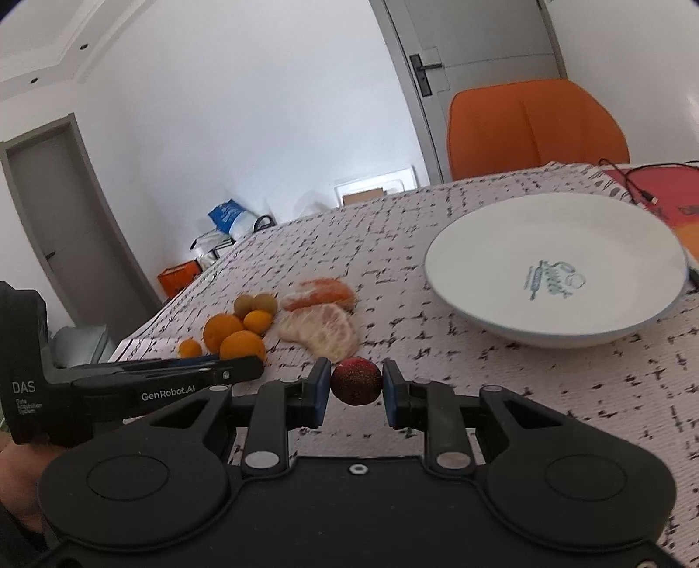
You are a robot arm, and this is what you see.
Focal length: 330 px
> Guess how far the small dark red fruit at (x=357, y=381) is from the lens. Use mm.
119 mm.
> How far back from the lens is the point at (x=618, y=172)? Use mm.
326 mm.
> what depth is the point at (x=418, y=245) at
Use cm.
34.7 cm.
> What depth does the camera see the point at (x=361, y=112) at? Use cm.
156.0 cm.
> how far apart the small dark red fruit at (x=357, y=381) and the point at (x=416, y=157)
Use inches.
67.4 in.
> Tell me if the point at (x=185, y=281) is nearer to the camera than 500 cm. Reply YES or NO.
YES.
